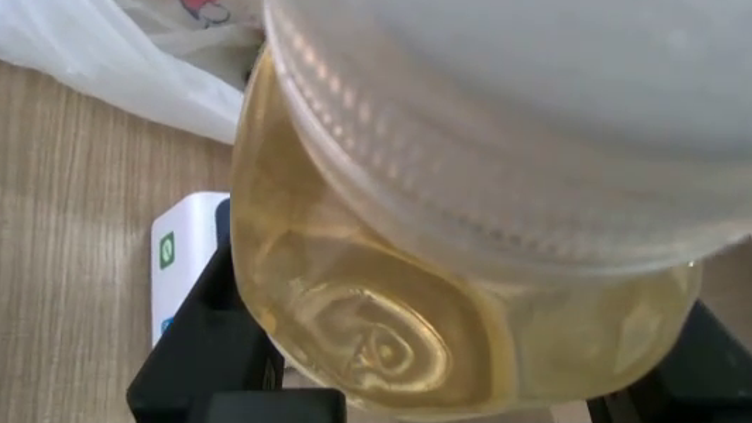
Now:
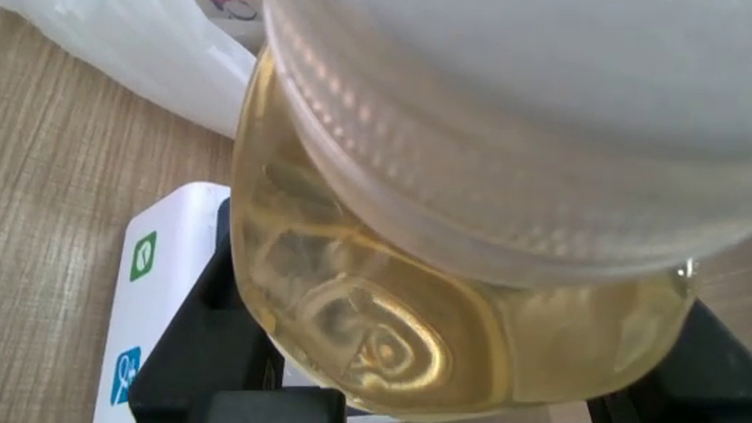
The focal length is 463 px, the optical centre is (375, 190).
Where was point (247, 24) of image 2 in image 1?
[223, 29]
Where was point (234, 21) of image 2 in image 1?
[211, 29]
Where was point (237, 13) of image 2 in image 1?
[212, 17]
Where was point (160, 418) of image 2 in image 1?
on the gripper
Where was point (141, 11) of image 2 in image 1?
[132, 69]
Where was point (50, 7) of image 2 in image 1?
[62, 69]
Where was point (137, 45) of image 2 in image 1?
[134, 90]
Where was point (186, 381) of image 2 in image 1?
on the gripper
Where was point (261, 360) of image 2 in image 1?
on the gripper
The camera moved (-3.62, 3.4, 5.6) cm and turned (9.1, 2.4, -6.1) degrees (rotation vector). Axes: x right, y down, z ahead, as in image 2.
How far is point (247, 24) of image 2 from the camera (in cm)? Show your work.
Match in image 1: (223, 29)
Lens distortion: small
Corrected for the turn = (223, 29) rotated by (-9.1, -2.4, 6.1) degrees = (222, 91)
Shift in y = 91 − 24 = 67 px
Pixels from centre = 91 − 190 = -99 px
Depth = (focal length × move down − pixels from centre × move ahead) ÷ shift = (463 × 3.4 − (-99) × 5.6) ÷ 67 = (1574.2 − (-554.4)) ÷ 67 = 2128.6 ÷ 67 = 31.8 cm
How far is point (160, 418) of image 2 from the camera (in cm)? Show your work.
Match in image 1: it moves with the camera, so can't triangulate
Estimated depth ≈ 6.9 cm
